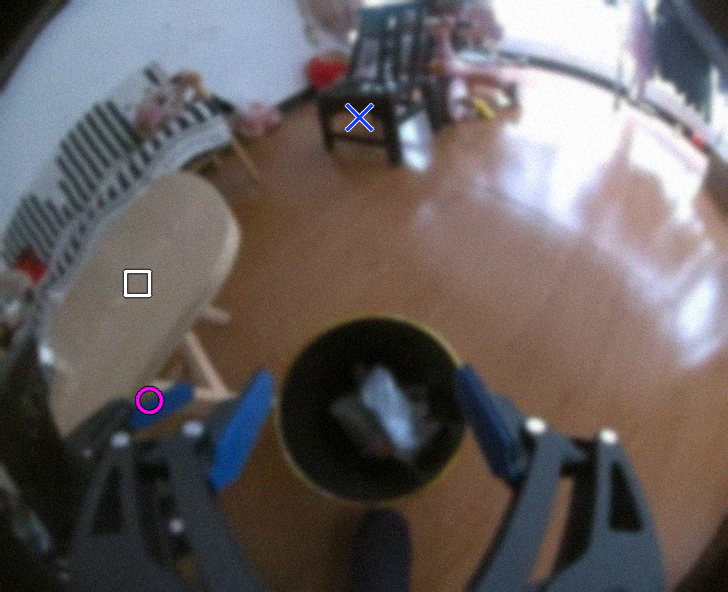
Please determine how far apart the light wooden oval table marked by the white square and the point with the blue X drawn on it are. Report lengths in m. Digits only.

1.469

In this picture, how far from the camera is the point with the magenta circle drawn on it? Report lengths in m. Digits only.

0.145

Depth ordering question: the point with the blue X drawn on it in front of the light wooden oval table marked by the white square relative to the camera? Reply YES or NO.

NO.

